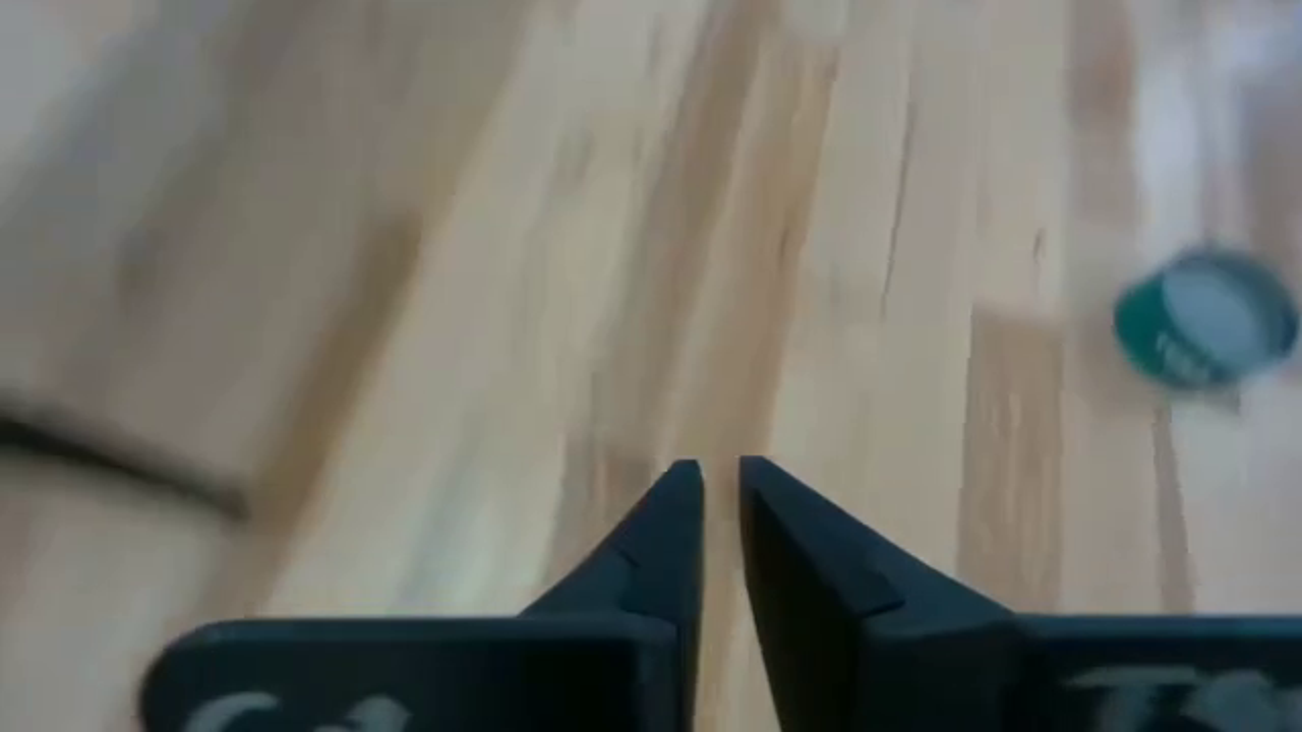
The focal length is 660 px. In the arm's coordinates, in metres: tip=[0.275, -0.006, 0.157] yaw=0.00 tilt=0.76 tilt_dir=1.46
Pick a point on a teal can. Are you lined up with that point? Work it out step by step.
Teal can: pixel (1205, 324)
Where the gripper would land, going straight down: (641, 586)
Offset right in the picture ≈ 0.259 m
Offset up in the picture ≈ 0.113 m
Picture right, in the arm's axes = (cos(yaw), sin(yaw)) = (cos(0.00), sin(0.00)) = (1.000, 0.000)
Picture up, in the arm's axes = (-sin(yaw), cos(yaw)) = (0.000, 1.000)
Move = offset right × picture right + offset up × picture up = 0.259 × (1.000, 0.000) + 0.113 × (0.000, 1.000) = (0.259, 0.113) m
New position = tip + move = (0.275, -0.006) + (0.259, 0.113) = (0.534, 0.107) m
Length of the move = √(0.259² + 0.113²) = 0.283 m
Lined up (within 0.02 m)? 0.283 ≥ 0.02, so no
